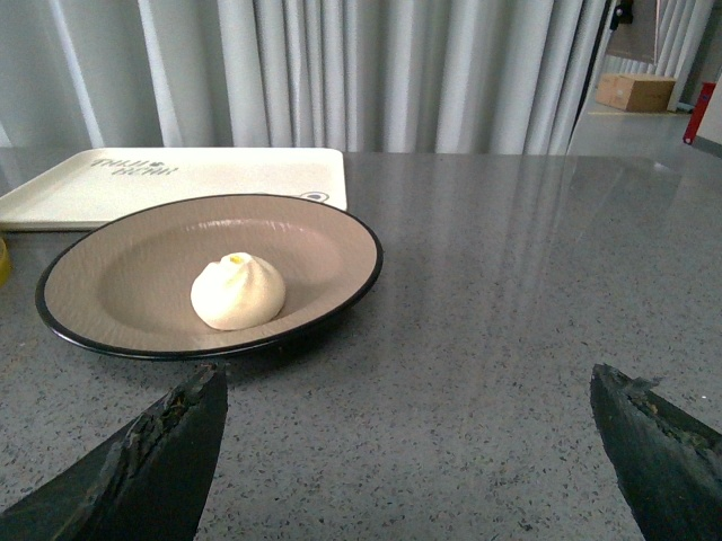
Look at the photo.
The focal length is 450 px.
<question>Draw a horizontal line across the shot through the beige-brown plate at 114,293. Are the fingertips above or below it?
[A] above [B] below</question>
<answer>[B]</answer>
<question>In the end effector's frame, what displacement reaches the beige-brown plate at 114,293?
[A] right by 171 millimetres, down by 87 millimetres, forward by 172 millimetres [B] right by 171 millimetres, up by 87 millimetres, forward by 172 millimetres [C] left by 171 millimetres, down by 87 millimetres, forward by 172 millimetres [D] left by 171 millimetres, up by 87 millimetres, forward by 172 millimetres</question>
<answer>[C]</answer>
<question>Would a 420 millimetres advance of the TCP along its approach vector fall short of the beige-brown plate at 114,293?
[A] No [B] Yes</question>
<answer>[A]</answer>
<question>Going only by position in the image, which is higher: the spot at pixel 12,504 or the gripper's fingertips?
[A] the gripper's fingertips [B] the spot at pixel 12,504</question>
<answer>[A]</answer>
